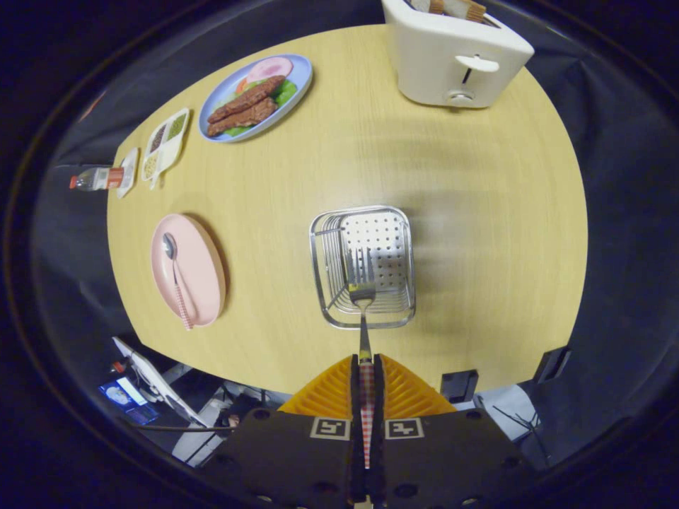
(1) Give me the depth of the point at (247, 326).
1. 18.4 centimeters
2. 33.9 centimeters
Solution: 2.
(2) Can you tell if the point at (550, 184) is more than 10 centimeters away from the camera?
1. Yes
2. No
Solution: 1.
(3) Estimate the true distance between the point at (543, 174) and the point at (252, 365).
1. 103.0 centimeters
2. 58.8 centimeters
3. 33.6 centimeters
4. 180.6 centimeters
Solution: 2.
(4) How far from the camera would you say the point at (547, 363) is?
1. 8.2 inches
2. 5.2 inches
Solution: 1.
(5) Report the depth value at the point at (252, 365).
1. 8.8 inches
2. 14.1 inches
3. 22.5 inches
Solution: 2.
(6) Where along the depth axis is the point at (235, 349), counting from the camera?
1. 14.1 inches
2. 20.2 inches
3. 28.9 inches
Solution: 1.
